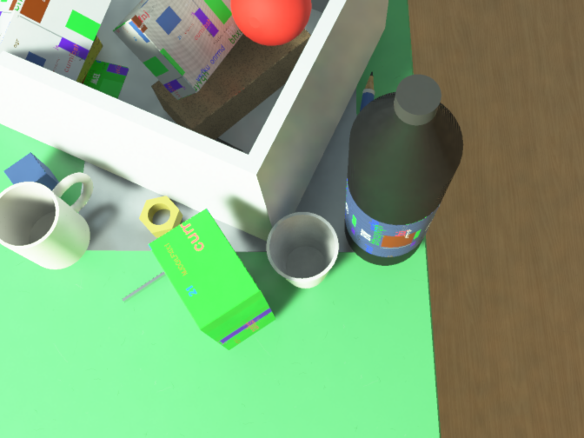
**checking depth order, the bottle near (399, 169) or the nut near (154, 208) nearer the camera? Return JSON.**
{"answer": "bottle"}

**checking depth order, the cup near (302, 248) or the box near (212, 281) nearer the camera? Return JSON.**
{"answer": "box"}

**checking depth order, the spot at pixel (2, 204) or the spot at pixel (548, 385) nearer the camera? Return JSON.**
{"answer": "spot at pixel (2, 204)"}

**checking depth order, the spot at pixel (282, 121) or the spot at pixel (553, 103) nearer the camera? Return JSON.**
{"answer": "spot at pixel (282, 121)"}

